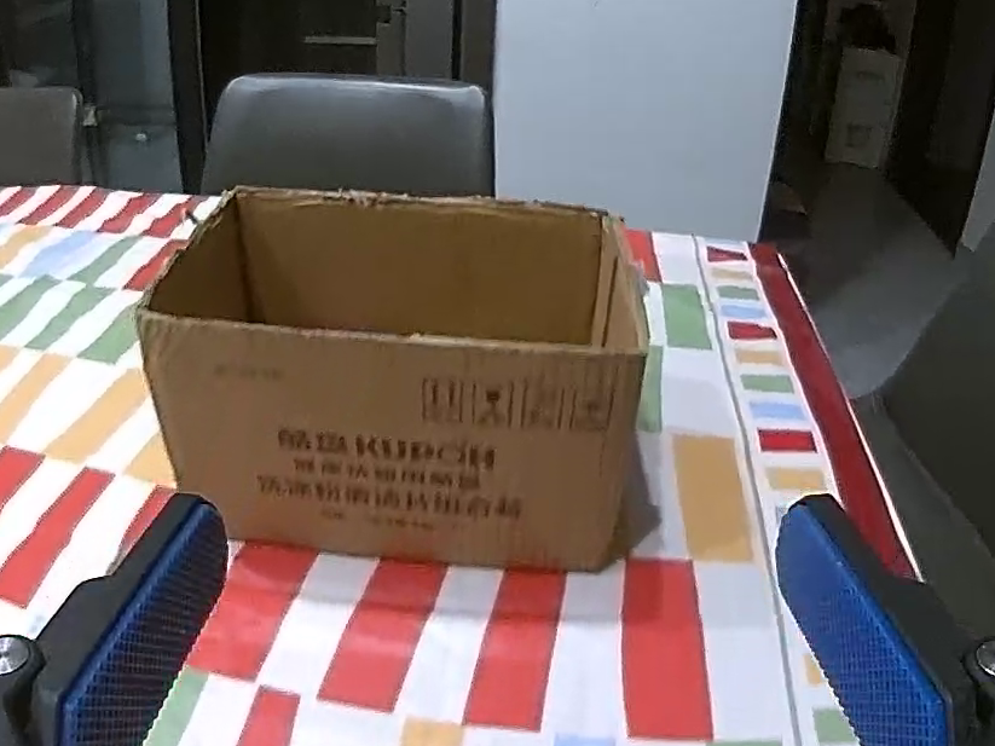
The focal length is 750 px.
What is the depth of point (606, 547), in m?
0.37
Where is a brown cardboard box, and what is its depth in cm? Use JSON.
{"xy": [366, 373], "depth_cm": 31.3}
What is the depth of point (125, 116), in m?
1.77
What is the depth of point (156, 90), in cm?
172.5
